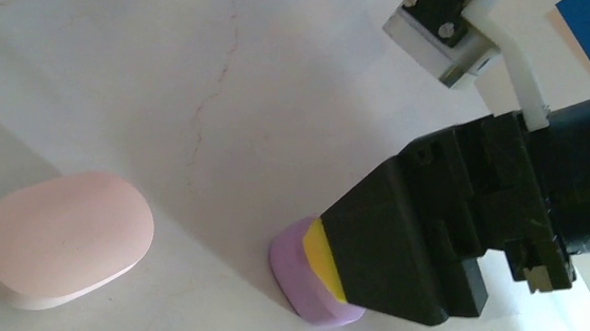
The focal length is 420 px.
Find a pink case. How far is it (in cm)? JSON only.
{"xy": [66, 238], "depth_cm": 13.7}
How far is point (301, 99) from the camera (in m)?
0.31
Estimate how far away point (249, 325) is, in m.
0.20
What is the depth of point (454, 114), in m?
0.51
